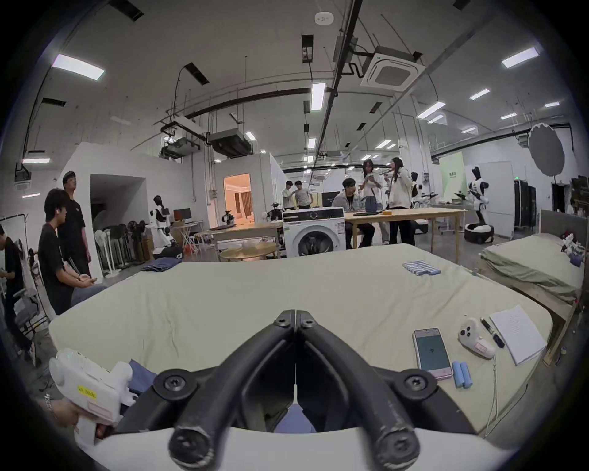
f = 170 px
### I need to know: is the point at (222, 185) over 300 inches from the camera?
No

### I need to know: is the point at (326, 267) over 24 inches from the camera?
Yes

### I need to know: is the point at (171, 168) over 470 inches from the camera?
No

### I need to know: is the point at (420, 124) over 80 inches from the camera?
Yes

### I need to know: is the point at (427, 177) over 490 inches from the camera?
No

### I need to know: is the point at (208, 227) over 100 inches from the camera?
Yes

